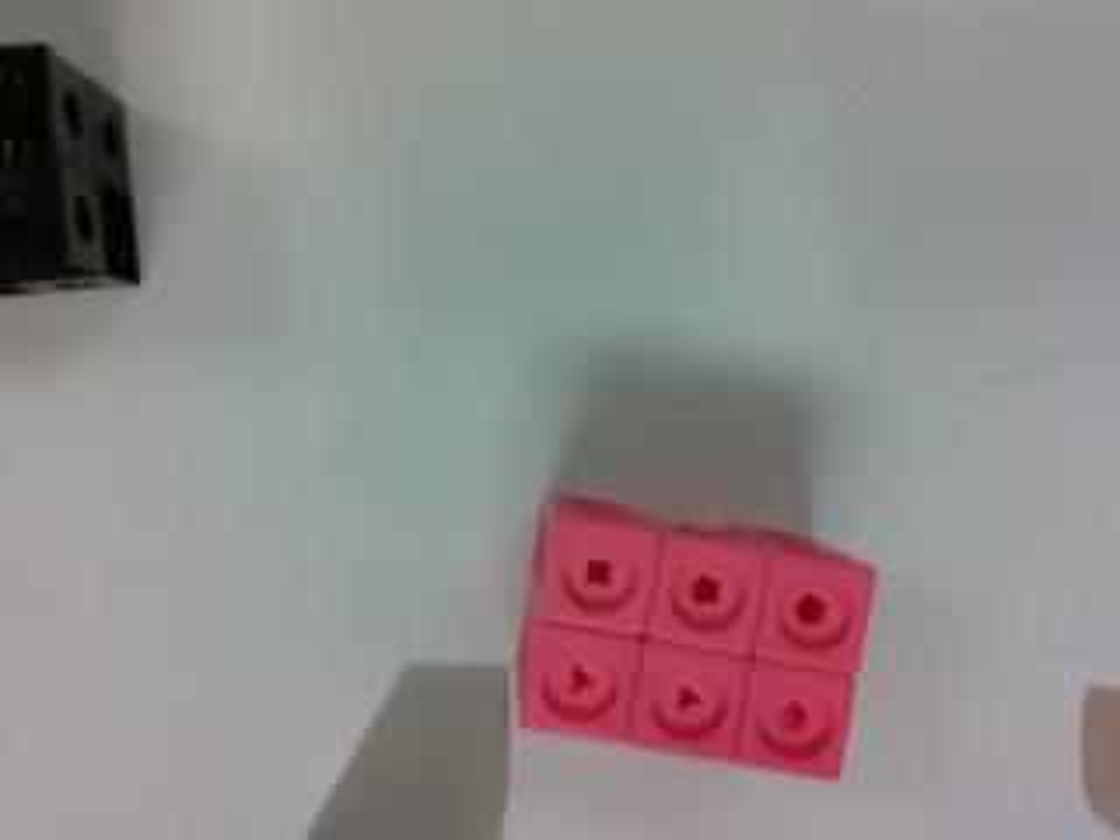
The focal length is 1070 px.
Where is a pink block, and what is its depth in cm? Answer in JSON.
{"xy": [799, 708], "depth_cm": 19.7}
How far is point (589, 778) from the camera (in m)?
0.23
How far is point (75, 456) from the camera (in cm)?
22.4
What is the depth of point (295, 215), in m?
0.22
